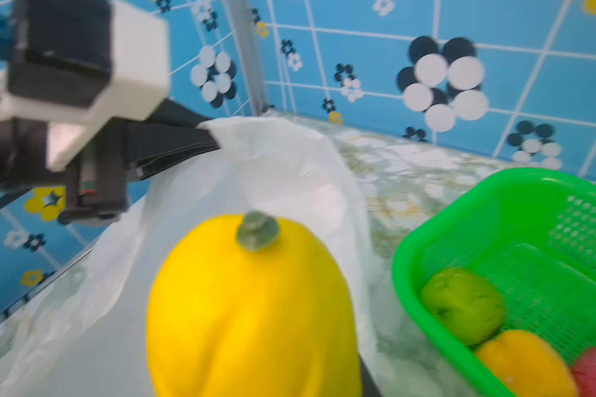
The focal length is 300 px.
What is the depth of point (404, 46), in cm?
56.5
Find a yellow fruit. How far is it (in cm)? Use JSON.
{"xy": [253, 362], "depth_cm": 5.4}
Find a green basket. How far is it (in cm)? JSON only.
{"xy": [580, 253], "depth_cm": 35.8}
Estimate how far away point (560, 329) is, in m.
0.319
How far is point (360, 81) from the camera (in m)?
0.659
